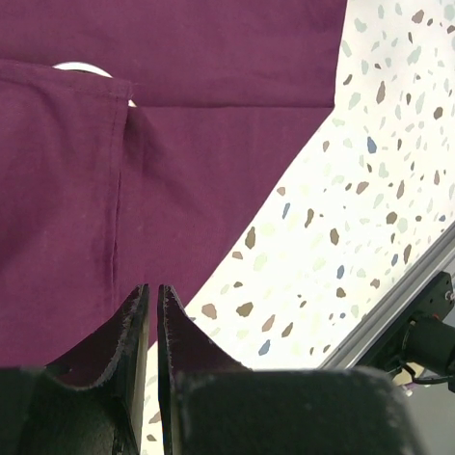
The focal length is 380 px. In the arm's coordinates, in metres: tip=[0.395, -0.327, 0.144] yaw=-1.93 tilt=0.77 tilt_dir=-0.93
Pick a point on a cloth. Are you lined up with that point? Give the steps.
Cloth: pixel (25, 197)
Going straight down, the gripper lands at: (92, 239)
Offset right in the image ≈ -0.036 m
Offset up in the image ≈ 0.028 m
Image right, in the arm's axes = (cos(yaw), sin(yaw)) = (cos(-1.93), sin(-1.93)) = (-0.352, -0.936)
Image up, in the arm's axes = (-sin(yaw), cos(yaw)) = (0.936, -0.352)
Move = offset right × image right + offset up × image up = -0.036 × (-0.352, -0.936) + 0.028 × (0.936, -0.352) = (0.039, 0.024) m
Target = tip + move = (0.395, -0.327) + (0.039, 0.024) = (0.434, -0.303) m
Length of the move = √(0.039² + 0.024²) = 0.046 m
Lined up (within 0.02 m)? 0.046 ≥ 0.02, so no
